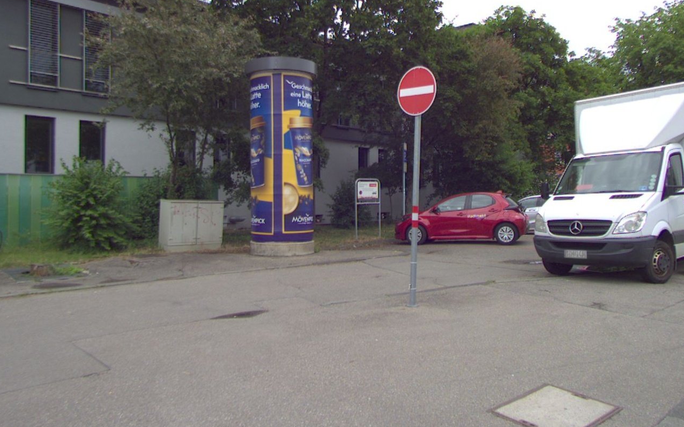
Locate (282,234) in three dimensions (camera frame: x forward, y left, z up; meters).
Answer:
(11.45, 1.28, -0.43)

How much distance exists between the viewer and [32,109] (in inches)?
592

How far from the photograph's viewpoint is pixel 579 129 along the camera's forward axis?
11.2 meters

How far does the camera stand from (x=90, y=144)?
2077 centimetres

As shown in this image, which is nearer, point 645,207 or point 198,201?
point 645,207

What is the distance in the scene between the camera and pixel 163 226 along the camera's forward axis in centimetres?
1240

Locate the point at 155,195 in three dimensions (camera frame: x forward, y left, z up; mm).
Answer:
(13869, 4886, 466)

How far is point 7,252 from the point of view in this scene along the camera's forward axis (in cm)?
1107

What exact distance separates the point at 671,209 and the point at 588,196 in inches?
48.9

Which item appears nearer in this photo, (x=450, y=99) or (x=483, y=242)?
(x=483, y=242)

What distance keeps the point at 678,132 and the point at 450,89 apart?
912 centimetres

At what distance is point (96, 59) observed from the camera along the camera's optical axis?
39.6 ft

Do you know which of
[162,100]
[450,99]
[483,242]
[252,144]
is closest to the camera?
[162,100]

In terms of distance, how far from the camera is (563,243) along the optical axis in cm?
904

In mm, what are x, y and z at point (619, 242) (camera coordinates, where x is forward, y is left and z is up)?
(8322, -4282, -431)

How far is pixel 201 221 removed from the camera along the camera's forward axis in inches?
503

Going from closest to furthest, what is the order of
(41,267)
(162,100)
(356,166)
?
1. (41,267)
2. (162,100)
3. (356,166)

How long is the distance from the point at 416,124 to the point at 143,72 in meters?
13.2

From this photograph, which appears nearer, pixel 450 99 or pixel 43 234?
pixel 43 234

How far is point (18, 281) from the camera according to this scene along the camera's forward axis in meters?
8.50

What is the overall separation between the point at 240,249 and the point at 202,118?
10.6 feet

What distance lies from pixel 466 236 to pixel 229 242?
661 centimetres

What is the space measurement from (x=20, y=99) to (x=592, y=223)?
14746 millimetres
